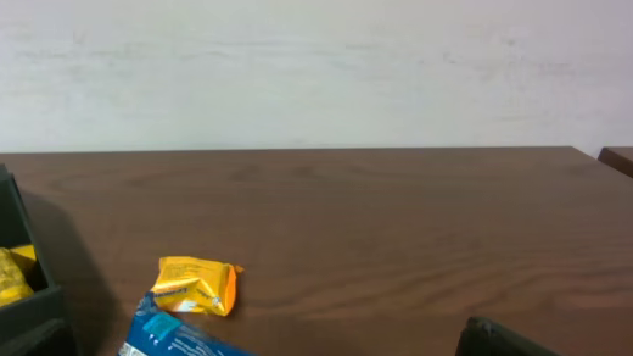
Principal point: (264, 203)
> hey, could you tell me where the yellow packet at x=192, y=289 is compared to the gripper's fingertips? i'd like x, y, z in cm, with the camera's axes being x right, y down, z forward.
[-5.5, 3.2, 21.3]
